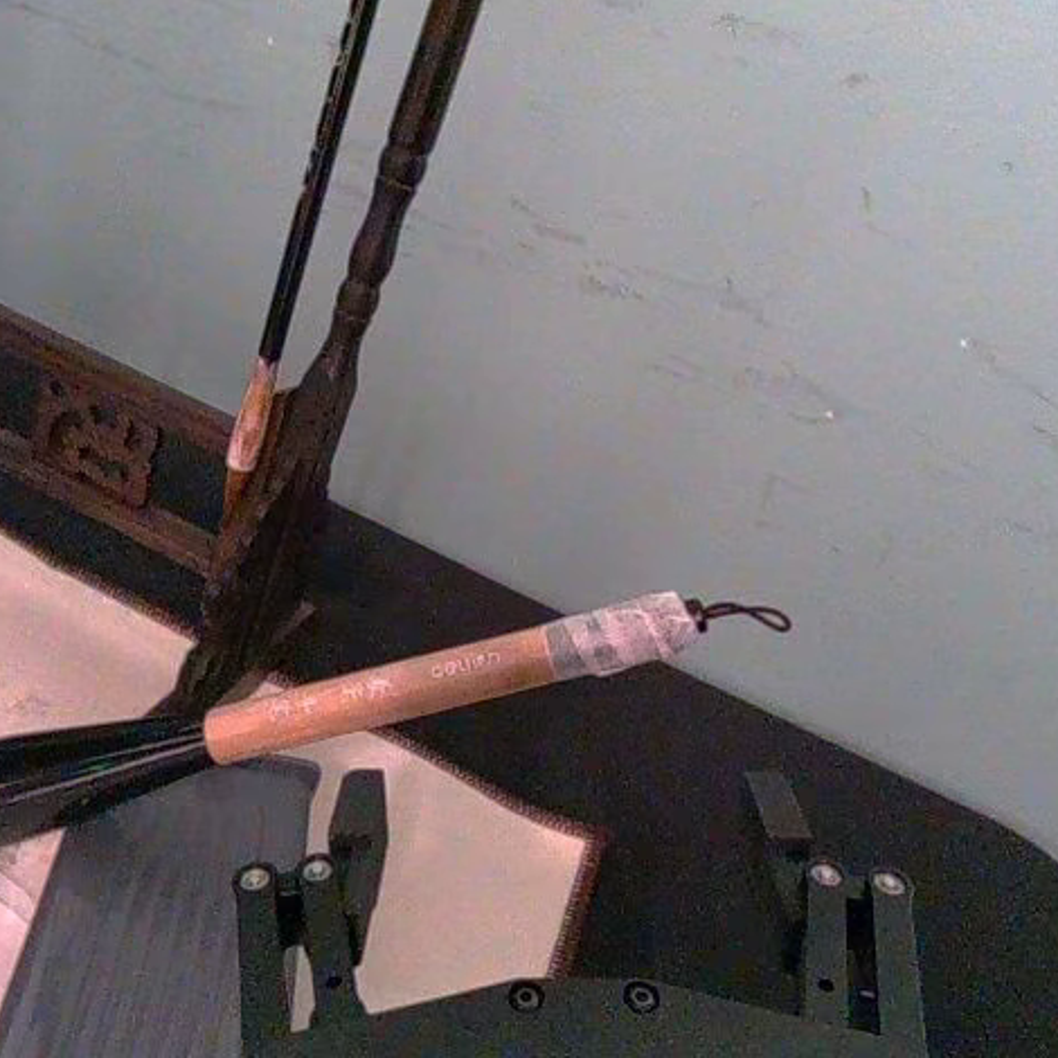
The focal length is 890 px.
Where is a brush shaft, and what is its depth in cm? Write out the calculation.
Location: (635, 631)
Endpoints: (208, 743), (692, 618)
Size in pixels = sqrt((692 - 208)^2 + (743 - 618)^2) = 500 px
Physical size: about 11.5 cm
Depth = focal length * physical size / size in pixels = 890 * 11.5 / 500 = 20.5 cm
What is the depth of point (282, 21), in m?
0.42
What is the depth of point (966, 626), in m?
0.43
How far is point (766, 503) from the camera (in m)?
0.44
